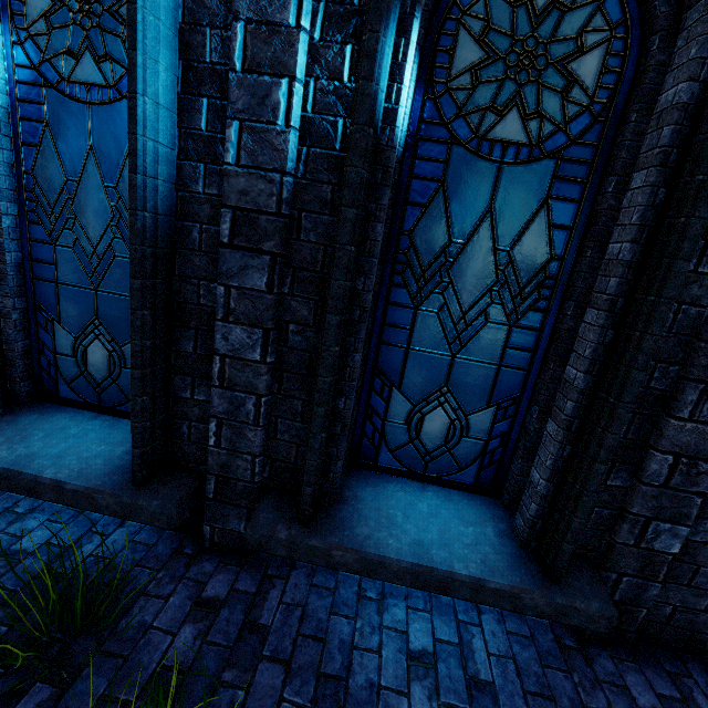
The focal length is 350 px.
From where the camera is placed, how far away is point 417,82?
7.61ft

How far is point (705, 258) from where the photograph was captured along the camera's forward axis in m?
2.02

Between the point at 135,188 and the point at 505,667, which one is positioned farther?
the point at 505,667

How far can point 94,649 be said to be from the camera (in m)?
2.11

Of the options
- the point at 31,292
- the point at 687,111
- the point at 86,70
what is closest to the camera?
the point at 687,111

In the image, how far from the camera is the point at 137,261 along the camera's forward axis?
2.15m

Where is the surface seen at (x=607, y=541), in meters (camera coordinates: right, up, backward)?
(1.81, -1.34, -2.53)

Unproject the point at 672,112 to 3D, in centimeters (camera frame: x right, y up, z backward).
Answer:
(166, 126, -184)

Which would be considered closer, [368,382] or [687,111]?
[687,111]

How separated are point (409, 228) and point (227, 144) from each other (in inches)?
50.7

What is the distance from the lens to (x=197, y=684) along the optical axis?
2035 millimetres

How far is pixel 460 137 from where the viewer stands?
2.37 metres

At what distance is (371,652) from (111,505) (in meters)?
2.06

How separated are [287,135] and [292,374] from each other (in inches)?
58.7

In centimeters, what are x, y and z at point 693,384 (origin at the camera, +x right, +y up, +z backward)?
(205, -18, -214)

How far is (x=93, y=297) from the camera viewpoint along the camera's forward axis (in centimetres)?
299

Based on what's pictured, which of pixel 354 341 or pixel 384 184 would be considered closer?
pixel 384 184

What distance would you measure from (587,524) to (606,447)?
32.5 inches

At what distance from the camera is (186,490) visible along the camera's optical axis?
263 cm

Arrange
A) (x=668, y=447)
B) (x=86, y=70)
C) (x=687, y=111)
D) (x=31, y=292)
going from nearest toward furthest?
(x=687, y=111) → (x=668, y=447) → (x=86, y=70) → (x=31, y=292)

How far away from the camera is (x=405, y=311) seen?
8.87 ft

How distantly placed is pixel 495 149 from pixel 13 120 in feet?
11.7

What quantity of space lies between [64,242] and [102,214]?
439 millimetres
